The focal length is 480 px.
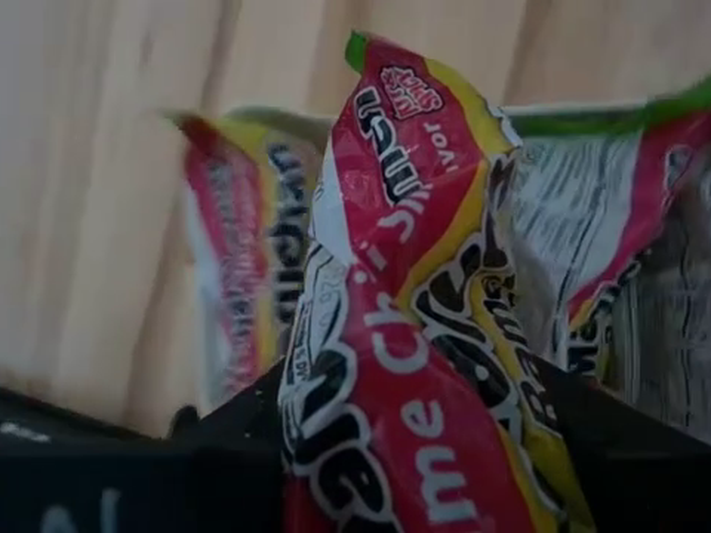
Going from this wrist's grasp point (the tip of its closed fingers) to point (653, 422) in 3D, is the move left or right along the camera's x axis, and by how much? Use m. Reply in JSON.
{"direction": "right", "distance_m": 0.028}

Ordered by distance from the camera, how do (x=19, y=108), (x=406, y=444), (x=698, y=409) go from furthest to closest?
(x=19, y=108) → (x=698, y=409) → (x=406, y=444)

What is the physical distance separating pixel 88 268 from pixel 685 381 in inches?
11.19

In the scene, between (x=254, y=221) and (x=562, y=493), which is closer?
(x=562, y=493)

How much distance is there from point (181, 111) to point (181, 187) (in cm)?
4.0

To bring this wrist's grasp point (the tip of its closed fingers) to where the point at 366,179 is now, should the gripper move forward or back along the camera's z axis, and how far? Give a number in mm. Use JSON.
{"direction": "back", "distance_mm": 30}

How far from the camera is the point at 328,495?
5.8 centimetres

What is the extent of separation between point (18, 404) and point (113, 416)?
0.059 metres

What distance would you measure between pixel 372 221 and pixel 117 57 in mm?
252

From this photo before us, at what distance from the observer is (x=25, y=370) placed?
287 mm

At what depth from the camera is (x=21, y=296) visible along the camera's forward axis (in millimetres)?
284

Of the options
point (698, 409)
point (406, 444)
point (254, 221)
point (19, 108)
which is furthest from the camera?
point (19, 108)

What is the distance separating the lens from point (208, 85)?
0.252 metres

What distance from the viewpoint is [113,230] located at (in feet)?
0.882

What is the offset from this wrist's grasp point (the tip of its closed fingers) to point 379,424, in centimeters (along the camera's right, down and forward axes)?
(-0.9, -0.1, -5.0)

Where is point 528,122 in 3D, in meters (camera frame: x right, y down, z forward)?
(0.062, -0.052, 0.170)

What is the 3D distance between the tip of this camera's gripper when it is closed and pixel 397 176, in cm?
4.7

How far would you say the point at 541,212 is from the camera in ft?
0.510

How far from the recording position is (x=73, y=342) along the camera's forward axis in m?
0.279

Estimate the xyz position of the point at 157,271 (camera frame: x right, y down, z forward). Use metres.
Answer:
(-0.109, 0.003, 0.266)

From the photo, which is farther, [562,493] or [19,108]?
[19,108]

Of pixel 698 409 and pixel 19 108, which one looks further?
pixel 19 108

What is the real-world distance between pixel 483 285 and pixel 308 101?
19.2 centimetres

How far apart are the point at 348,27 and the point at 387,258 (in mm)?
202

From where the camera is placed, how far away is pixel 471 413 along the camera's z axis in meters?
0.059

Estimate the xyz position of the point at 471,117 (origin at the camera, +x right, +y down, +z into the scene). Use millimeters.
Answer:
(21, -26, 85)

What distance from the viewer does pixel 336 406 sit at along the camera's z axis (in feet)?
0.199
